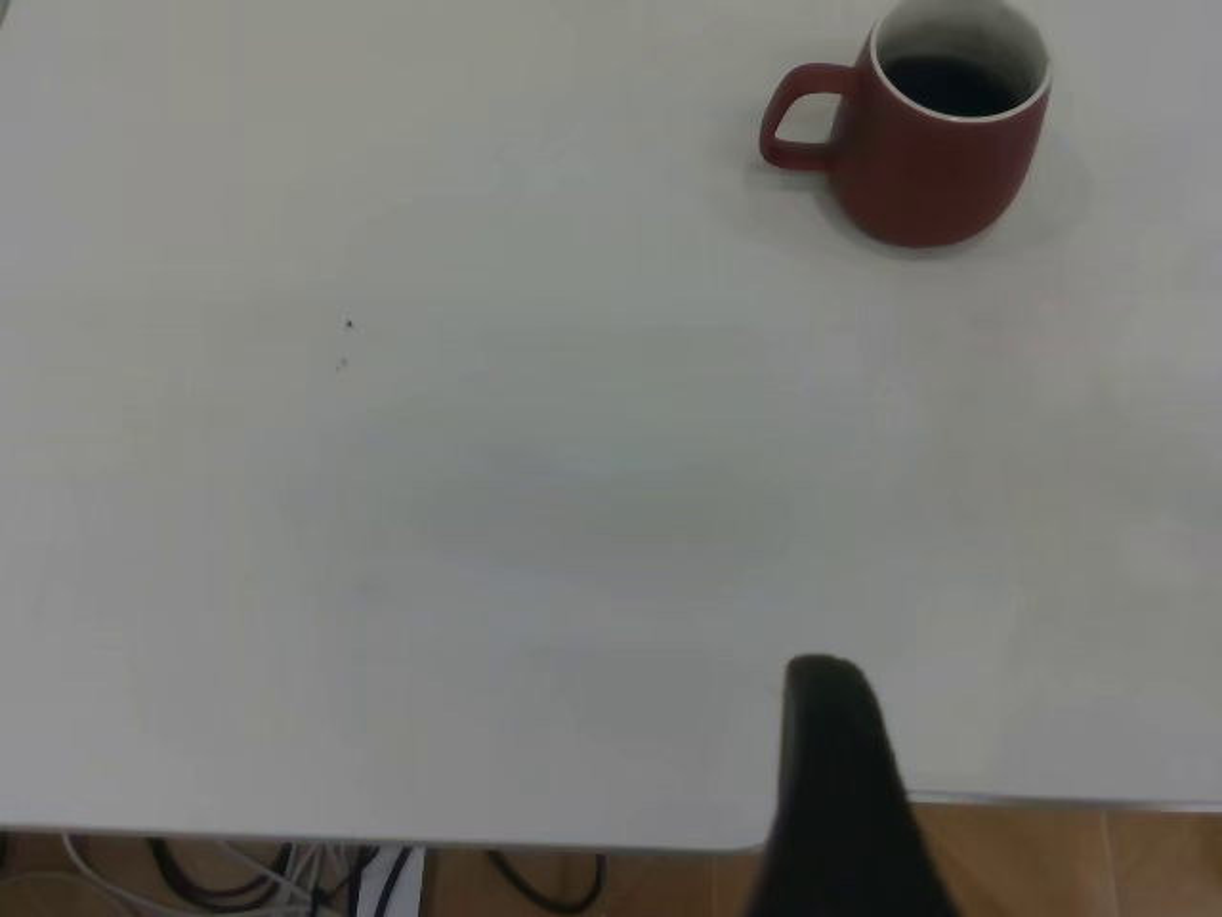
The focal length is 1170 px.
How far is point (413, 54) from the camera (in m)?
0.620
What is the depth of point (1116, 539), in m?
0.494
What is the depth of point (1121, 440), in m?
0.514
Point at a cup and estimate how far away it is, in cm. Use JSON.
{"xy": [927, 153], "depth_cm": 50.4}
